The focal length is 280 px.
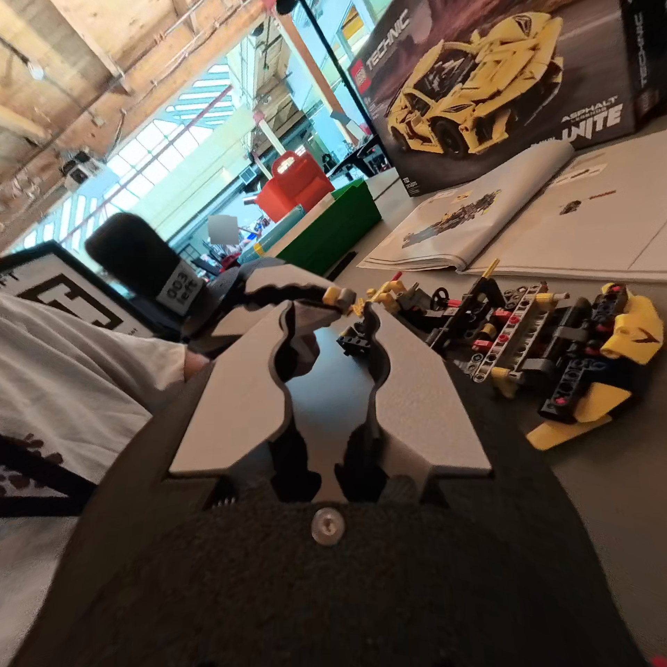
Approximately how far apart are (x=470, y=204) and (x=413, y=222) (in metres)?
0.13

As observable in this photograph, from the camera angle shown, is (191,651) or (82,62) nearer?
(191,651)

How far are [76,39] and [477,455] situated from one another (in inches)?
207.77

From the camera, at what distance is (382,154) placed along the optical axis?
2.96 meters

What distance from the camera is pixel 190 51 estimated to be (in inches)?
152.32

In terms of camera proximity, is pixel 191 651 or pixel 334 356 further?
pixel 334 356

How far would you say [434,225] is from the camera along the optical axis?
0.43 metres

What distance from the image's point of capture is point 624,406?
13.8 centimetres

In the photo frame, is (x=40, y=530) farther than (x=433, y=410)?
Yes

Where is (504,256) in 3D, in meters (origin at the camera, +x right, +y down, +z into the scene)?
(0.165, -0.075, 0.271)

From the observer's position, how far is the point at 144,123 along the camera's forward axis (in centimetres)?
407.5

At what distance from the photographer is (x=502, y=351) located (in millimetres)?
172

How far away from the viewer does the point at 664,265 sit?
0.566 feet

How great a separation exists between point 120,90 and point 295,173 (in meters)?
4.34

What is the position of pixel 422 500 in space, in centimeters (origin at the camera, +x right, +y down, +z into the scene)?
(2.1, 4.0, 6.7)

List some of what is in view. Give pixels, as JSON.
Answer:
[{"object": "half-built car", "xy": [541, 346]}]

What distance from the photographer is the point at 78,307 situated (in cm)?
61.2

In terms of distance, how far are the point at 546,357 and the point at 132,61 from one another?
18.684 feet
